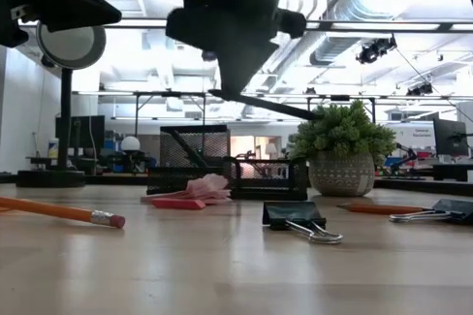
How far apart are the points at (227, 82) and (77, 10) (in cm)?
19.0
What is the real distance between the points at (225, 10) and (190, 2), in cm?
5.1
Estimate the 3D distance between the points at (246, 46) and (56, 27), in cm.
21.8
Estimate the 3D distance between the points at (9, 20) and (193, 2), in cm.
18.8
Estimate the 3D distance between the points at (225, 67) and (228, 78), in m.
0.013
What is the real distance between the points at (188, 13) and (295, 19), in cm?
14.9
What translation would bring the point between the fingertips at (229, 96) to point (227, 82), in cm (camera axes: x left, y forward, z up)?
0.4, -1.8, 1.3
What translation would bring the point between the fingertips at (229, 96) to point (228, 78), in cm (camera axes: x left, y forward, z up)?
0.4, -2.3, 1.8
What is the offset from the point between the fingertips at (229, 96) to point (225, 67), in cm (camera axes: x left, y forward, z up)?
0.8, -2.8, 2.9
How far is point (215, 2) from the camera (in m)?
0.327
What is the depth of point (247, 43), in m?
0.322
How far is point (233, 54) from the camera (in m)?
0.348
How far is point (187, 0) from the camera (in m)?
0.342
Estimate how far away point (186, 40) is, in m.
0.285
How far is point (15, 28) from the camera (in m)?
0.337
